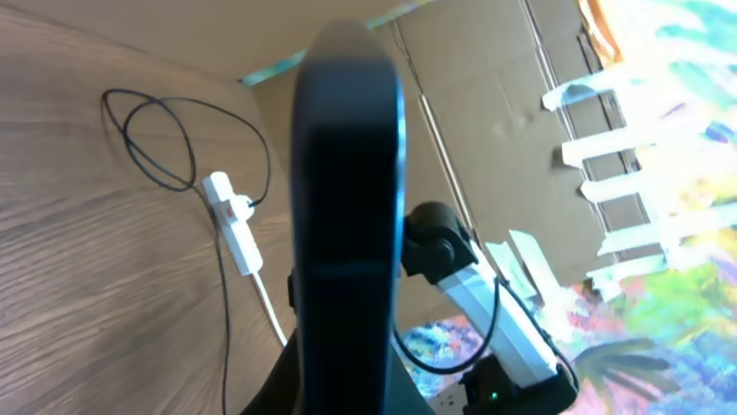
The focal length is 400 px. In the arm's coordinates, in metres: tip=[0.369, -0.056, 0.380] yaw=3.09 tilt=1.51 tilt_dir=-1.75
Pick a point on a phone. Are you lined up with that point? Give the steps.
Phone: at (348, 208)
Where the gripper would land if it went straight down: left of the image
Gap right in the image ~ -0.047 m (measured in the arm's xy plane; from this camera angle, the point appears right of the landing spot)
Gap up in the image ~ -0.020 m
Image right, in the arm's axes = (cos(yaw), sin(yaw)) = (cos(3.09), sin(3.09)) = (-0.999, 0.052)
Image up, in the arm's axes = (-sin(yaw), cos(yaw)) = (-0.052, -0.999)
Move = gap right * image right + gap up * image up = -0.047 * (-0.999, 0.052) + (-0.020) * (-0.052, -0.999) = (0.048, 0.018) m
Goal = tip + move = (0.369, -0.056) + (0.048, 0.018) = (0.417, -0.038) m
Distance to move = sqrt(0.048**2 + 0.018**2) = 0.051 m
Lined up (within 0.02 m)? 0.051 >= 0.02, so no
